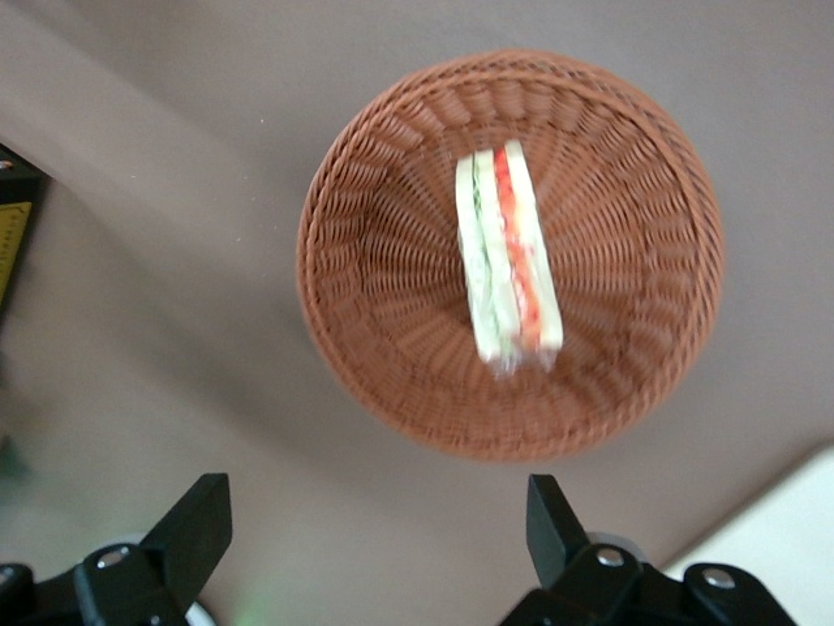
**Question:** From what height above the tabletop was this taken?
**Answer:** 0.401m

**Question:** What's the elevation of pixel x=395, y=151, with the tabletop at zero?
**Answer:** 0.022m

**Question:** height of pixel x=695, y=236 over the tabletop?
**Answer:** 0.053m

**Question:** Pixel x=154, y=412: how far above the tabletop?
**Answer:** 0.000m

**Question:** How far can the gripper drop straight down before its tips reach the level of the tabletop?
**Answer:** 0.267m

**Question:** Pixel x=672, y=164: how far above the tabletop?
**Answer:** 0.059m

